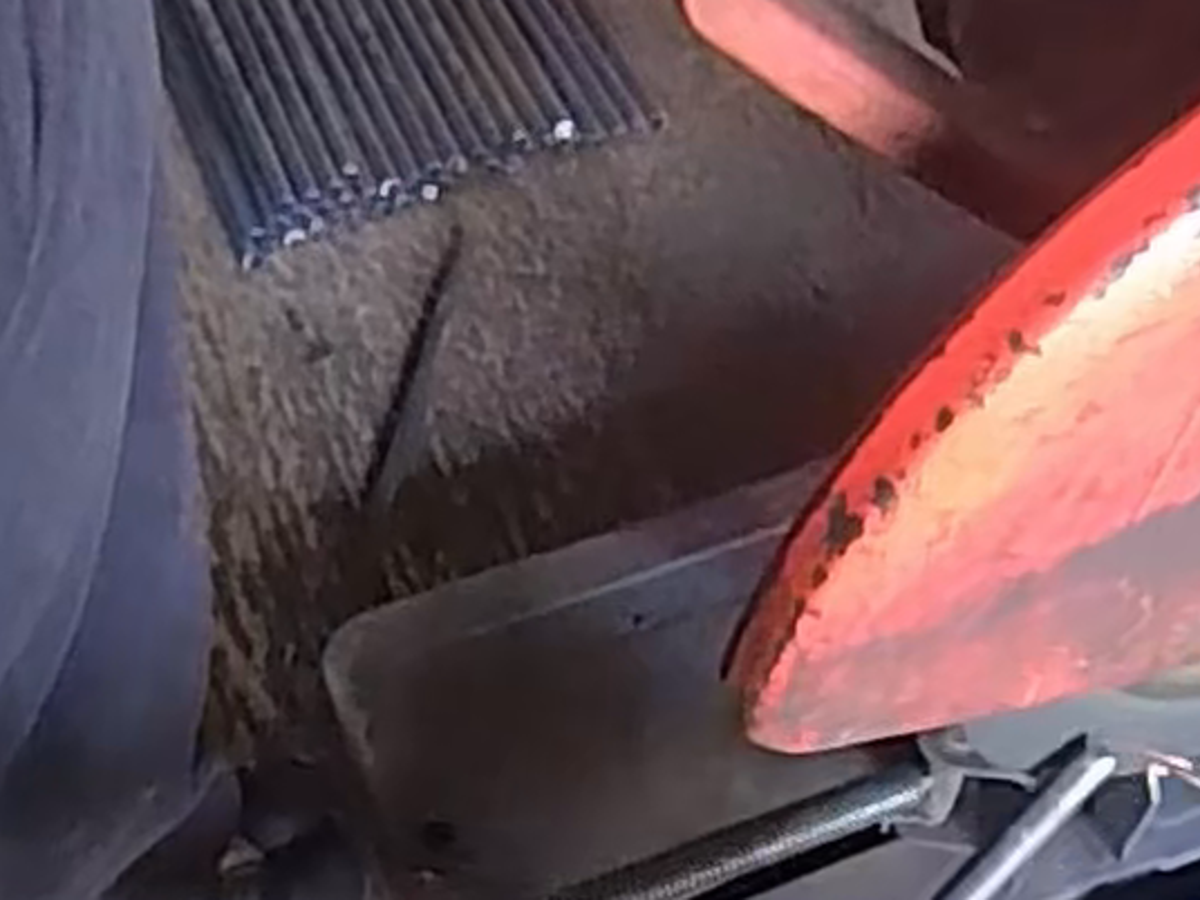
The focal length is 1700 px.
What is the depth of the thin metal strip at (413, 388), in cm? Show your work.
Endpoints: (462, 229), (374, 515)
Actual size ≈ 14.9 cm
Apparent size = √((462 - 374)² + (515 - 229)²) = 299 px
Distance from the camera = focal length × actual size / apparent size = 1700 × 14.9 / 299 = 84.7 cm
